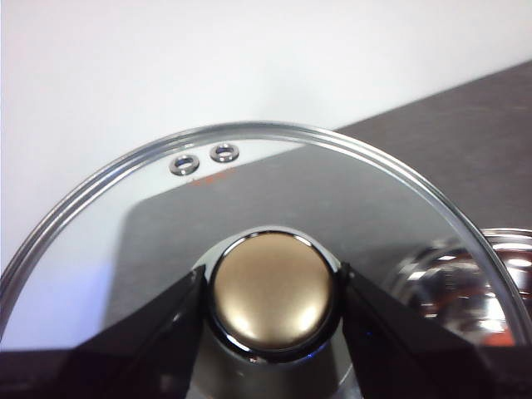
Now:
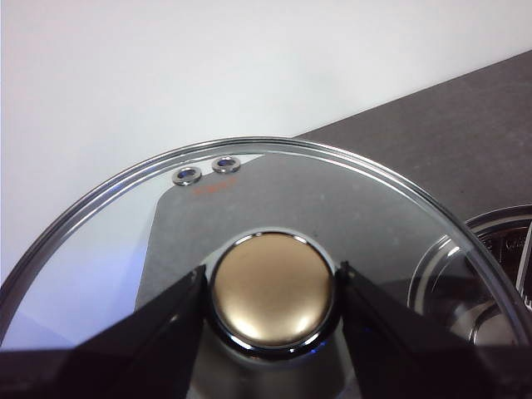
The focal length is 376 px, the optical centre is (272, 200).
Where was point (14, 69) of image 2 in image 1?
out of view
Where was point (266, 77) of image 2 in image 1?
[233, 97]
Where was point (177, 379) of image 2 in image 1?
on the gripper
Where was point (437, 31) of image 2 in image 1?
[399, 56]
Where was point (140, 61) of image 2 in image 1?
[103, 78]
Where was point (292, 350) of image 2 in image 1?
moved
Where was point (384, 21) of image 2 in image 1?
[348, 45]
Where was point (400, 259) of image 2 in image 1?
hidden
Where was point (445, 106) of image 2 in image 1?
[407, 128]
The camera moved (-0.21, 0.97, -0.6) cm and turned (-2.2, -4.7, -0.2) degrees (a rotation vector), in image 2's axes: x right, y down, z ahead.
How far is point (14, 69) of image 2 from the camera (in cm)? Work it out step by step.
Same point in image 1: out of view, so can't triangulate
Depth by eye ≈ 65.7 cm
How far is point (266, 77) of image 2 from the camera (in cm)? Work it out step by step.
Same point in image 1: (233, 97)
Lens distortion: small
Without the rotation = (233, 97) rotated by (2.2, 4.7, 0.2) degrees = (264, 82)
Shift in y = 82 - 77 = 5 px, too small to triangulate
Depth by eye ≈ 73.9 cm
